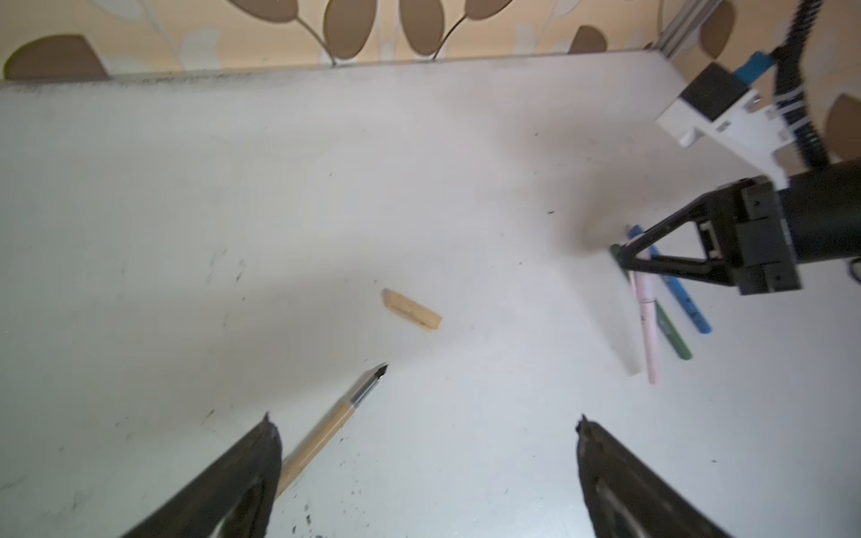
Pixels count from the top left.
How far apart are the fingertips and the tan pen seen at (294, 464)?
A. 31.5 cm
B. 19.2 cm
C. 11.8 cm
B
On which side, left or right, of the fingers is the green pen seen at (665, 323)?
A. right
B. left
A
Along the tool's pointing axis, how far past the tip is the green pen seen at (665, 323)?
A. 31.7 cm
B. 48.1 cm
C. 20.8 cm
C
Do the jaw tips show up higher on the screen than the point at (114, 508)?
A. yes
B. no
A
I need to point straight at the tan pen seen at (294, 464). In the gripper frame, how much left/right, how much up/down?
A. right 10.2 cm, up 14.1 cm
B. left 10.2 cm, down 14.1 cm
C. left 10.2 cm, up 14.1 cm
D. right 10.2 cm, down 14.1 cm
B
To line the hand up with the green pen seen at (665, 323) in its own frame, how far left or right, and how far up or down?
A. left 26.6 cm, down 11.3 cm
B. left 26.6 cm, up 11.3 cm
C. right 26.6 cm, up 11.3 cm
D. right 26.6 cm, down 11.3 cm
D
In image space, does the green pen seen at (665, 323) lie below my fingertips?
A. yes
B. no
B
